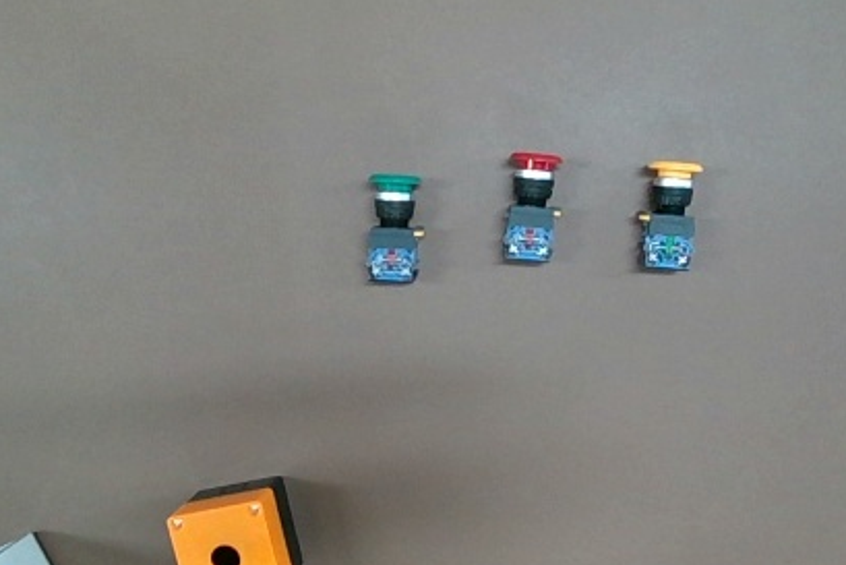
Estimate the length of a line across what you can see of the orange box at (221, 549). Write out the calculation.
Physical size ≈ 8.6 cm
Edges: (176, 558), (294, 535)
Size in the image = √((294 - 176)² + (558 - 535)²) = 120 px
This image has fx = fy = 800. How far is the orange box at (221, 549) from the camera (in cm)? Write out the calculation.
Distance = focal length × physical size / size in the image = 800 × 8.6 / 120 = 57.3 cm
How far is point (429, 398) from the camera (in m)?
0.628
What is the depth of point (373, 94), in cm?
59.5
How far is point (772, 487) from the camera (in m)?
0.635
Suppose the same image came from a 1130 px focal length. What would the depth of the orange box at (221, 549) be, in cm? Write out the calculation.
Distance = focal length × physical size / size in the image = 1130 × 8.6 / 120 = 81.0 cm
